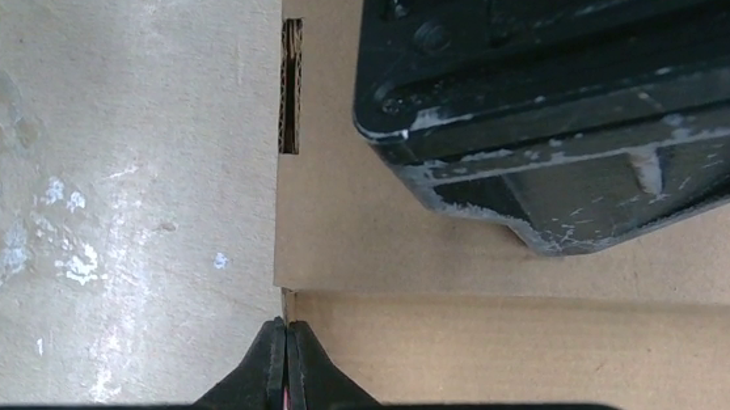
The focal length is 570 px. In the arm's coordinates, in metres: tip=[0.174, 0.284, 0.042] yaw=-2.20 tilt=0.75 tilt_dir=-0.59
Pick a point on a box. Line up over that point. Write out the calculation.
Box: pixel (675, 328)
Spot straight below the gripper: (291, 300)
Error right in the picture ≈ 0.117 m
Error up in the picture ≈ -0.008 m
Picture right, in the arm's axes = (cos(yaw), sin(yaw)) = (cos(-2.20), sin(-2.20)) = (-0.589, -0.808)
Picture up, in the arm's axes = (-sin(yaw), cos(yaw)) = (0.808, -0.589)
Move = error right · picture right + error up · picture up = 0.117 · (-0.589, -0.808) + (-0.008) · (0.808, -0.589) = (-0.075, -0.090) m
New position = tip + move = (0.174, 0.284) + (-0.075, -0.090) = (0.099, 0.194) m
Distance to move = √((-0.075)² + (-0.090)²) = 0.117 m
Lined up already (within 0.02 m)? 0.117 ≥ 0.02, so no
